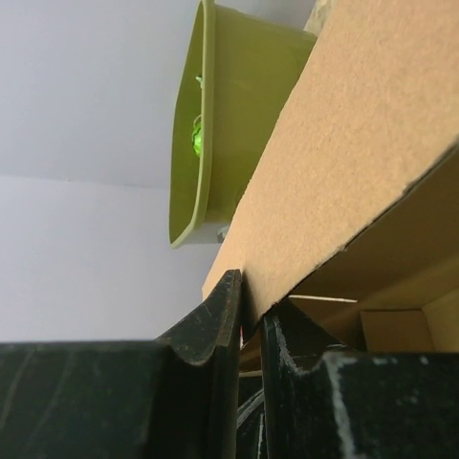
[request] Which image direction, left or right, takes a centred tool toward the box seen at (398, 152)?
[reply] right
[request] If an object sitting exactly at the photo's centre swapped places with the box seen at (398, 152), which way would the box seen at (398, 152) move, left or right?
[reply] left
